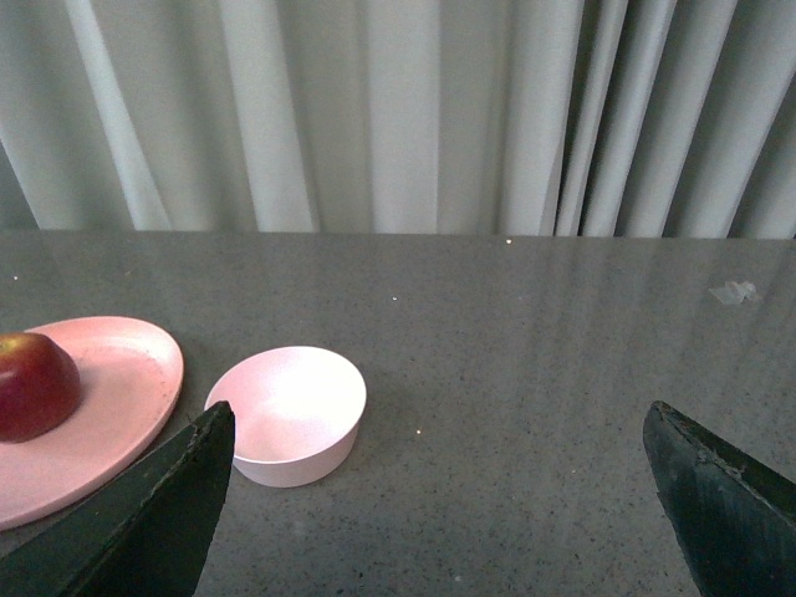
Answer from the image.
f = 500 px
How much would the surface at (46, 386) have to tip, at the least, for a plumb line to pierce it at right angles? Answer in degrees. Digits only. 80
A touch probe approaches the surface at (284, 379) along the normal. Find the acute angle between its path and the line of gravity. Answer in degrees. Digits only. 69
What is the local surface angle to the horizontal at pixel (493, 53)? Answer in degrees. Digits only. 88
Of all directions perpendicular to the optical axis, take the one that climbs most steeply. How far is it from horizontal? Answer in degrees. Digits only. 59
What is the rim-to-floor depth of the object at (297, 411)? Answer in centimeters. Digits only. 3.9
